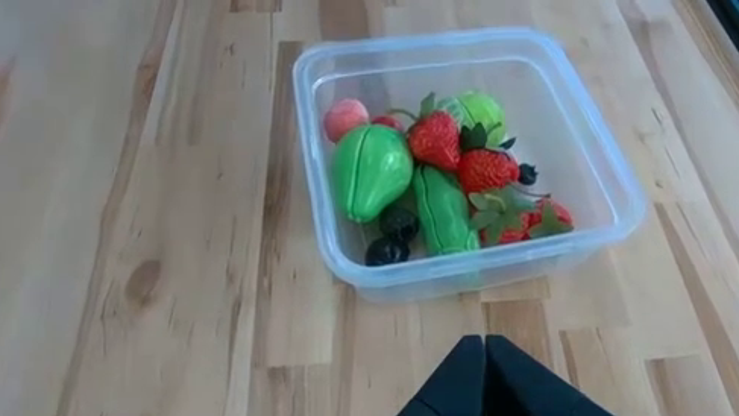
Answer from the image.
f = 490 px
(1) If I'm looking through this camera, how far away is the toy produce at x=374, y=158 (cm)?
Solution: 29.3 centimeters
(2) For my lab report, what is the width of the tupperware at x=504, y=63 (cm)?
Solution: 17.2 centimeters
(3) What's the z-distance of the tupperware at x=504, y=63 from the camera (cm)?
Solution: 33.7 centimeters
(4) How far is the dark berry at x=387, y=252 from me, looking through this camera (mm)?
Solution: 300 millimeters
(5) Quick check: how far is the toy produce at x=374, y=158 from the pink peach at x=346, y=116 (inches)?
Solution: 1.6 inches
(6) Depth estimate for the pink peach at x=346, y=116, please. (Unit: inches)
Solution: 12.2 inches
